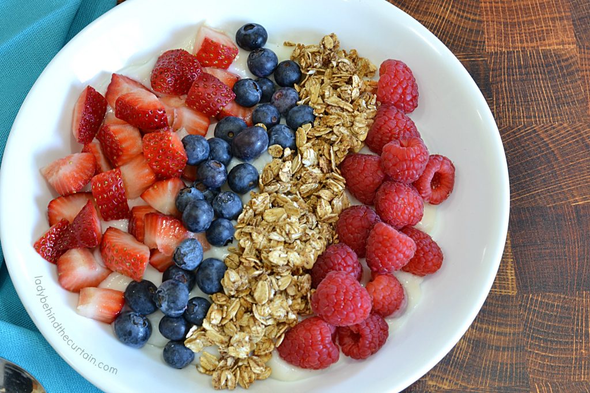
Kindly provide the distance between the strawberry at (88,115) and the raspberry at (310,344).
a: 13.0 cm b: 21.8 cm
a
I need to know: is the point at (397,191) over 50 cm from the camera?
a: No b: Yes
a
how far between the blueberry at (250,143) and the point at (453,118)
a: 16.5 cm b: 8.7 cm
b
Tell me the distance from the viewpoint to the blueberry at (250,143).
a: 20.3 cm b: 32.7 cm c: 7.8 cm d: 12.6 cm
b
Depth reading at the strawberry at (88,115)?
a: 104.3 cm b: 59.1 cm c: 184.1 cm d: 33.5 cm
d
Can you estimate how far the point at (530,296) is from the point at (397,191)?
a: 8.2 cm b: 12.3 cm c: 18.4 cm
a
